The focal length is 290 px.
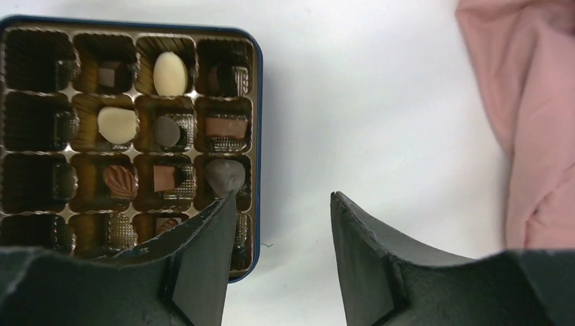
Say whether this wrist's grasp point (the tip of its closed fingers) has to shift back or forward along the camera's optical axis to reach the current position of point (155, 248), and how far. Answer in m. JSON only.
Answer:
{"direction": "back", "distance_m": 0.072}

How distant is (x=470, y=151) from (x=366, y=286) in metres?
0.264

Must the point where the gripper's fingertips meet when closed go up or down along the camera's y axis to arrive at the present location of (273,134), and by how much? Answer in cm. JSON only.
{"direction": "up", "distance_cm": 4.4}

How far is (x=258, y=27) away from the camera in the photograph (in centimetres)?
27.1

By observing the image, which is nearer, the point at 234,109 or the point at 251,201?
the point at 251,201

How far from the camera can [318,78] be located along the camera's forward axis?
0.903ft

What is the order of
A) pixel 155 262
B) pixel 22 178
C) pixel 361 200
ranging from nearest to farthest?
pixel 155 262
pixel 22 178
pixel 361 200

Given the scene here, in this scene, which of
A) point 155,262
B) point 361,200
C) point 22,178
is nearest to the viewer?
point 155,262

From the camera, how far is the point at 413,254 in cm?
7.0

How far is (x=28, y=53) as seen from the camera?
0.214m

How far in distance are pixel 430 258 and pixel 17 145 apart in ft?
0.872

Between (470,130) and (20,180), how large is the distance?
385mm

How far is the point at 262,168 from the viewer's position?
0.267 meters

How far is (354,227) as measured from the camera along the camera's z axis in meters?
0.097

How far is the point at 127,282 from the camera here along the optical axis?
48 mm

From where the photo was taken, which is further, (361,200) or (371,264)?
(361,200)

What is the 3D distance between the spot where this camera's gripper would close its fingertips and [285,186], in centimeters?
11.9

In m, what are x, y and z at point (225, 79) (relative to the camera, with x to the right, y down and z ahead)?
(-0.050, -0.070, 0.241)

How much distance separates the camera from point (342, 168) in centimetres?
27.5

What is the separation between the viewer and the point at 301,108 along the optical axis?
0.273m

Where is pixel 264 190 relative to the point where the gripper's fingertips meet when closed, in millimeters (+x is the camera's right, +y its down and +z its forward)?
(-18, 7, 117)

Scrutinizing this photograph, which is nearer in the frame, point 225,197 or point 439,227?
point 225,197

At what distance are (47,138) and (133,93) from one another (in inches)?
3.51

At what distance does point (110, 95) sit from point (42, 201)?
0.325ft

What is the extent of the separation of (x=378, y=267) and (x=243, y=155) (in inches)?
6.78

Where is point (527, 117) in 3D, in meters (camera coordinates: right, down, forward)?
(0.211, -0.041, 0.254)

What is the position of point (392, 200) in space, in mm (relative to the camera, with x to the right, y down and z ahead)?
(102, 35, 279)
